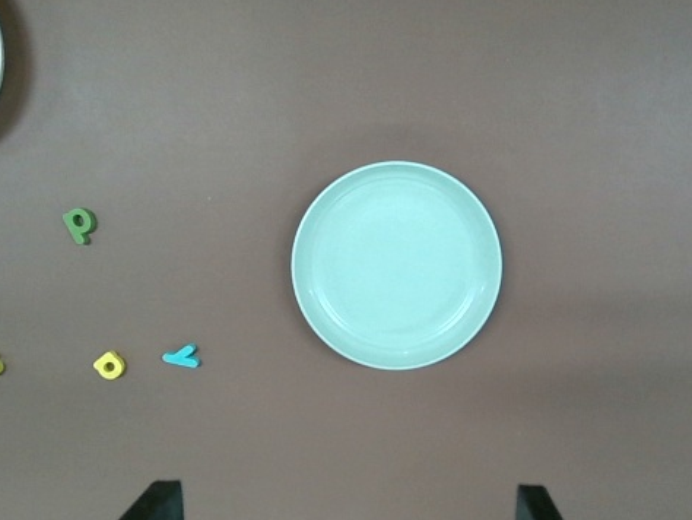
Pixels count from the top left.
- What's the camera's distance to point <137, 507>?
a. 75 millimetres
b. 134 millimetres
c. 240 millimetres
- b
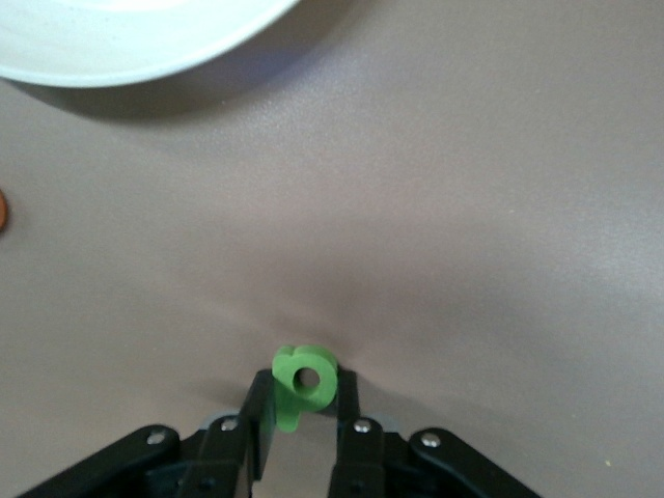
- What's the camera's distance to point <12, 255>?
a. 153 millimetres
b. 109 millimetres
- a
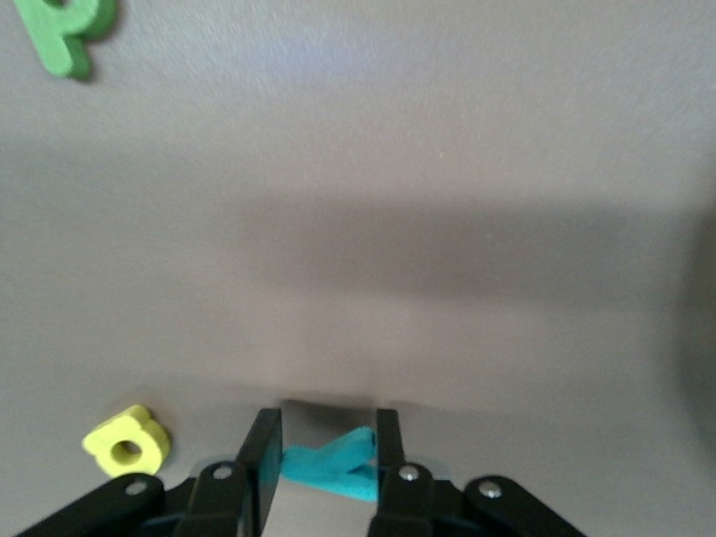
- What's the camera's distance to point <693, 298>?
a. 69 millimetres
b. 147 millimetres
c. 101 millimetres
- b
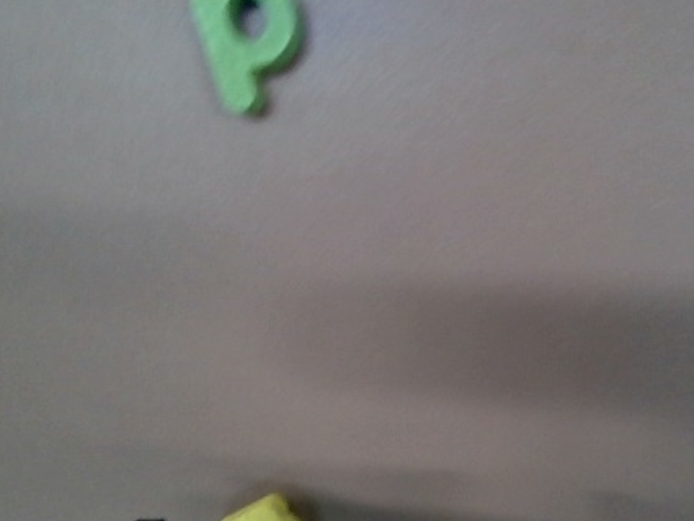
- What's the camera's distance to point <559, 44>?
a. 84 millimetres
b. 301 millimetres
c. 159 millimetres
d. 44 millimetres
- c
